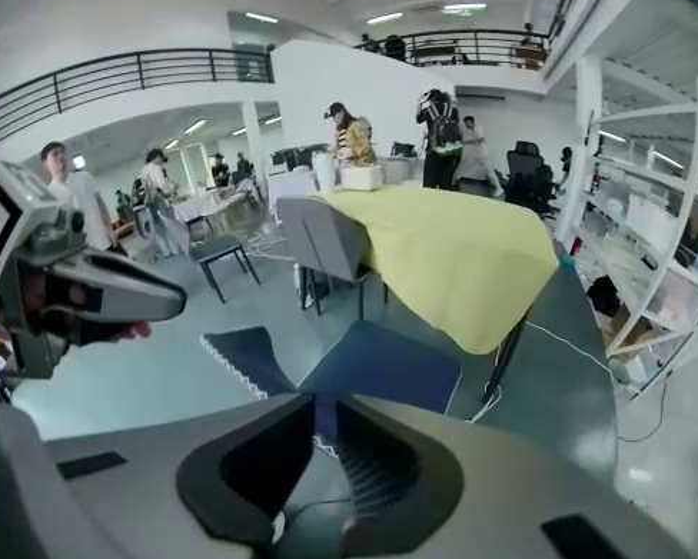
Weighing the chair located at [379, 360] against the spot at pixel [489, 378] for camera distance, the nearer is the chair located at [379, 360].
The spot at pixel [255, 105] sits deeper in the scene than the spot at pixel [511, 216], by 333.7 cm.
The distance between the camera and the spot at pixel [279, 195] comes out to 241.2 cm.
Measured from the camera, the spot at pixel [389, 206] is 91.3 cm away.
